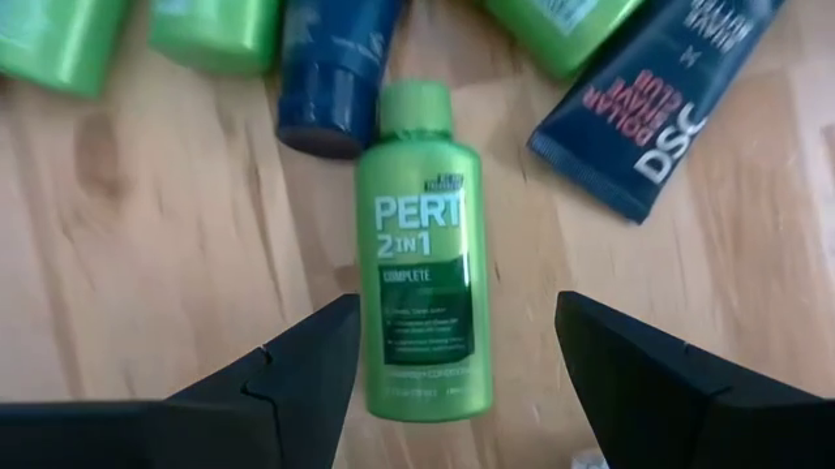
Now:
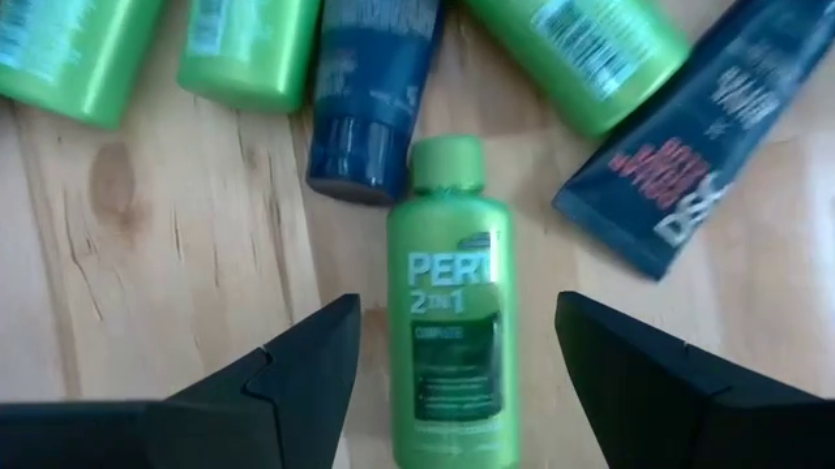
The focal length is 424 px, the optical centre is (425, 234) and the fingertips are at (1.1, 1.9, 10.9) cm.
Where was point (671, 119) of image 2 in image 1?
[643, 52]
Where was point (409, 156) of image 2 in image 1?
[377, 106]
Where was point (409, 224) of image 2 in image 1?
[375, 169]
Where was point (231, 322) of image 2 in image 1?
[218, 288]
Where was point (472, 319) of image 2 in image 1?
[440, 261]
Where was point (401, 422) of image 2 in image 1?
[372, 369]
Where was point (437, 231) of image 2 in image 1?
[403, 174]
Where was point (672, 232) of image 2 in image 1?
[652, 169]
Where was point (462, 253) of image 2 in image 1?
[428, 196]
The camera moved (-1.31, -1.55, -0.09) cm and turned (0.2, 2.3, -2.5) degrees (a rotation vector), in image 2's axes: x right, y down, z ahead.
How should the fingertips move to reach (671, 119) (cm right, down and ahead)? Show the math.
Match in image 1: (643, 52)
Lens distortion: small
With the camera's turn undone = (643, 52) rotated by (-0.2, -2.3, 2.5) degrees = (629, 66)
Parallax in y = 66 - 119 = -53 px
Pixels from centre = 66 - 234 = -168 px
Depth = (focal length * move down - pixels from centre * move ahead) / parallax = (424 * (-1.55) - (-168) * (-0.09)) / (-53) = (-657.2 - 15.12) / (-53) = -672.32 / (-53) = 12.7 cm
Right of the camera = (x - centre x) * depth / focal length = (671 - 425) * 12.7 / 424 = 7.4 cm
Down from the camera = (y - centre y) * depth / focal length = (119 - 234) * 12.7 / 424 = -3.4 cm
Offset = (right, down, depth) - fingertips = (7.4, -3.4, 12.7) - (1.1, 1.9, 10.9) = (6.3, -5.3, 1.8) cm
Would closing now pinch that exact spot? no
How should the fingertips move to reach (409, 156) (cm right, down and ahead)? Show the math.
Match in image 1: (377, 106)
Lens distortion: small
With the camera's turn undone = (377, 106) rotated by (-0.2, -2.3, 2.5) degrees = (365, 105)
Parallax in y = 105 - 156 = -51 px
Pixels from centre = 105 - 234 = -129 px
Depth = (focal length * move down - pixels from centre * move ahead) / parallax = (424 * (-1.55) - (-129) * (-0.09)) / (-51) = (-657.2 - 11.61) / (-51) = -668.81 / (-51) = 13.1 cm
Right of the camera = (x - centre x) * depth / focal length = (409 - 425) * 13.1 / 424 = -0.5 cm
Down from the camera = (y - centre y) * depth / focal length = (156 - 234) * 13.1 / 424 = -2.4 cm
Offset = (right, down, depth) - fingertips = (-0.5, -2.4, 13.1) - (1.1, 1.9, 10.9) = (-1.6, -4.3, 2.2) cm
Would closing now pinch that exact spot? no
